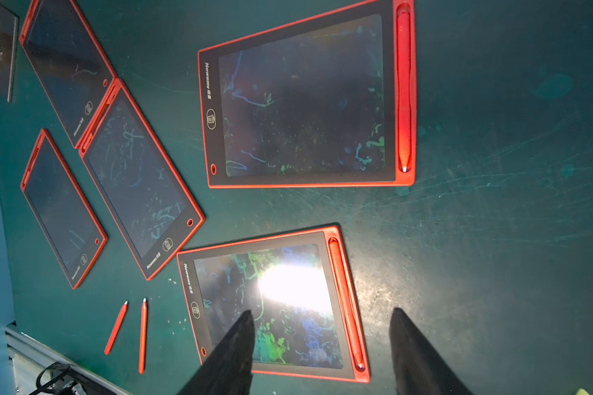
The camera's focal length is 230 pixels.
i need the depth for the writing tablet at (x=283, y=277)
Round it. approximately 0.25 m
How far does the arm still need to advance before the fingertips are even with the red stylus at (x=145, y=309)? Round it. approximately 0.17 m
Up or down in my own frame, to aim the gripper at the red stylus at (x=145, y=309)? down
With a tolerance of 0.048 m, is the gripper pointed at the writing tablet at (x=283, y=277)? no
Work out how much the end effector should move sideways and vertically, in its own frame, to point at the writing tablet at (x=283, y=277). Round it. left: 0.04 m; down: 0.10 m
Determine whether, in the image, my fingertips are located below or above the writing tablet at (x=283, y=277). below
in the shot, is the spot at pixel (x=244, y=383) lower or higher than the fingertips lower
